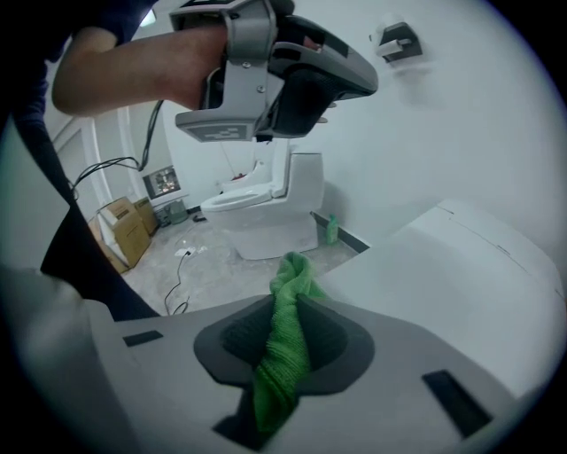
<question>what is distance of the spot at pixel (354, 285) to the camera
Options: 8.8 cm | 13.3 cm</question>
<answer>13.3 cm</answer>
<question>Please identify which of the spot at pixel (345, 120) and the spot at pixel (275, 311) is nearest the camera.
Options: the spot at pixel (345, 120) | the spot at pixel (275, 311)</question>
<answer>the spot at pixel (275, 311)</answer>
<question>In this photo, does the spot at pixel (340, 201) lie less than 200 cm from the point the shot was taken from?
Options: No | Yes</question>
<answer>Yes</answer>
<question>Is the spot at pixel (197, 201) less than 400 cm from the camera?
Options: No | Yes</question>
<answer>Yes</answer>
<question>What's the depth to the spot at pixel (351, 195)?
Options: 23.3 cm | 80.4 cm | 35.2 cm | 53.2 cm</question>
<answer>80.4 cm</answer>
<question>The spot at pixel (159, 207) — depth?
Options: 189.0 cm | 55.9 cm | 102.8 cm</question>
<answer>189.0 cm</answer>
<question>In the actual world, the spot at pixel (197, 201) is how far from the spot at pixel (159, 207)?
Options: 70.4 cm | 33.0 cm</question>
<answer>70.4 cm</answer>
